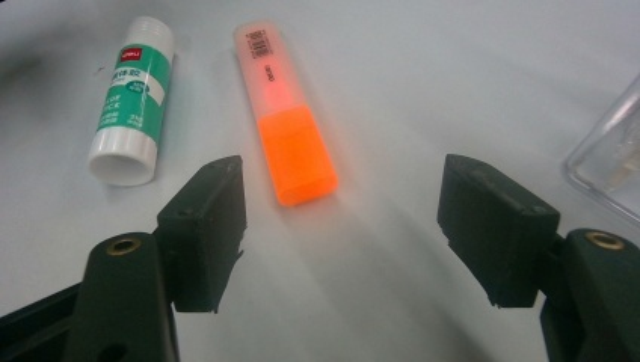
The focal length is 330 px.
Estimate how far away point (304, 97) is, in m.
0.152
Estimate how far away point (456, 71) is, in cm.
16.5
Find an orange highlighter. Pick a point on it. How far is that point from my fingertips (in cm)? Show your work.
Where the fingertips would meet: at (345, 200), depth ≈ 11.2 cm
Orange highlighter: at (301, 168), depth ≈ 12.6 cm
Forward = object depth - fingertip depth = 12.6 - 11.2 = 1.4 cm
Right of the fingertips ≈ -1.6 cm
Down from the fingertips ≈ -1.1 cm
Distance = √(forward² + right² + down²) = √(1.4² + (-1.6)² + (-1.1)²) = 2.4 cm
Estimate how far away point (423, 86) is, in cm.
16.2
